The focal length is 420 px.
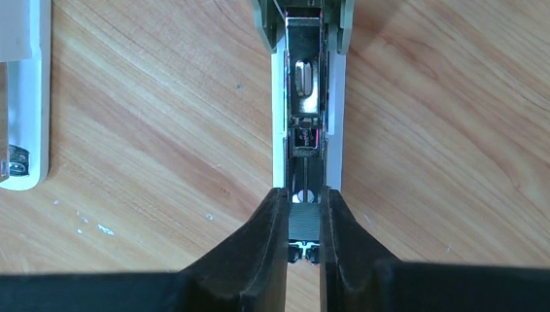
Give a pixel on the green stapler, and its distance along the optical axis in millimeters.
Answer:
(307, 83), 138 millimeters

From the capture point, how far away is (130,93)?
0.19 metres

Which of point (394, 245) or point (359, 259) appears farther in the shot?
point (394, 245)

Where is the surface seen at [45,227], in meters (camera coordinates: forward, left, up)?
(0.216, 0.114, -0.036)

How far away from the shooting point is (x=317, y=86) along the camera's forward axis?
0.456 feet

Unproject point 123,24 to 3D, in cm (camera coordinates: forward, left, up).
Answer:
(17.9, 6.3, 5.5)

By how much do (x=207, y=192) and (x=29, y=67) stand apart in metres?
0.09

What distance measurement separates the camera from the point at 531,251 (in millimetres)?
189

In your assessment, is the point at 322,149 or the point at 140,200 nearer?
the point at 322,149

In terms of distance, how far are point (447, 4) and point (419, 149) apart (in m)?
0.06

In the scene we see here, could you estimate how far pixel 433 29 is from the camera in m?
0.16

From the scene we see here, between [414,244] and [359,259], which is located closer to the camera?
[359,259]

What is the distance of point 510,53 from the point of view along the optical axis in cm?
16.3

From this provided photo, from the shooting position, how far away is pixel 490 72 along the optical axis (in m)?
0.17

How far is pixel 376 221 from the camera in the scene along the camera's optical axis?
19.3 cm

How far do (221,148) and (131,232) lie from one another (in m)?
0.07

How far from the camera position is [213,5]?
17.2cm

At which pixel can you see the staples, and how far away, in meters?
[304,227], 0.159 meters

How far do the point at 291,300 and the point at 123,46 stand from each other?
0.473 feet
